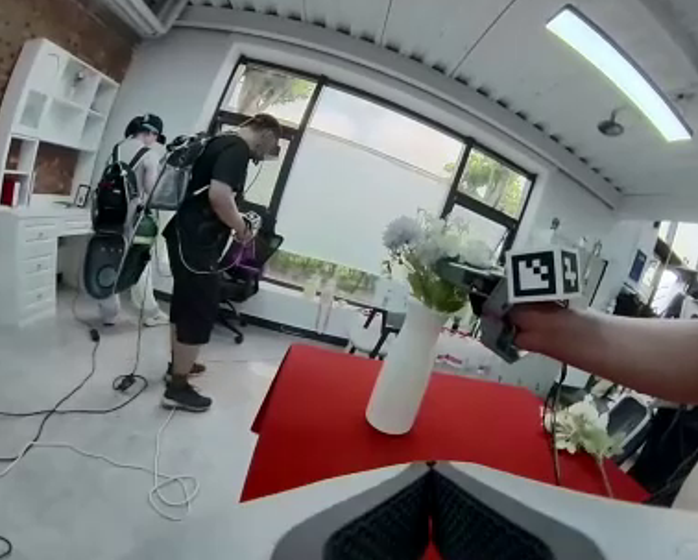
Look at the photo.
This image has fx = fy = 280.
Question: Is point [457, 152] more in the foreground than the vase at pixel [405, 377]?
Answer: nope

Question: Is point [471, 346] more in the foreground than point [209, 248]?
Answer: nope

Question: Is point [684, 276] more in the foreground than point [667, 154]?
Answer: nope

